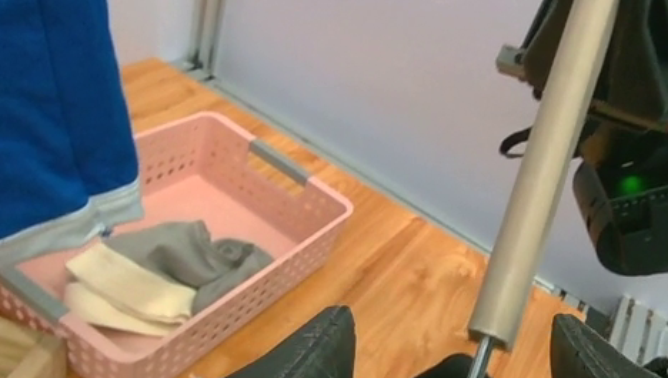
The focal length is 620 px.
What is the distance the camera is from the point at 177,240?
0.594 meters

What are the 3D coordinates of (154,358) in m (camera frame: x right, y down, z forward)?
(-0.130, 0.127, 0.480)

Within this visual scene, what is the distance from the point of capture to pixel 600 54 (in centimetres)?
15.4

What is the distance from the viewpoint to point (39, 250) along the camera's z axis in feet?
0.863

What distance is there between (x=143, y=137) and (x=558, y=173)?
57.5 centimetres

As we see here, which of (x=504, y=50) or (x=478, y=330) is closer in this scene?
(x=478, y=330)

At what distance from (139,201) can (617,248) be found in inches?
9.75

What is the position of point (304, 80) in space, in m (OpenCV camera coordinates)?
(-0.037, -0.157, 0.948)

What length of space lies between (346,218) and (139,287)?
20.5 cm

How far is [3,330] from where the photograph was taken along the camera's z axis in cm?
48.8

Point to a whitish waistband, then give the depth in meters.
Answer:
(134,285), 0.564 meters

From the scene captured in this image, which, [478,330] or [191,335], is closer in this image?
[478,330]

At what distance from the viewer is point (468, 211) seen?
884 millimetres

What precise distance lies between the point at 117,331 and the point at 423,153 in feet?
1.584

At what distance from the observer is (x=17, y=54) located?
0.718ft

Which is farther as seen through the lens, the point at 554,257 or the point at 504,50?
the point at 554,257

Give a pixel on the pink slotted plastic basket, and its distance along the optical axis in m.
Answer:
(303,194), 0.689 m

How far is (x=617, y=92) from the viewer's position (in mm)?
212

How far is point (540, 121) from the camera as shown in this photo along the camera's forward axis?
0.147m
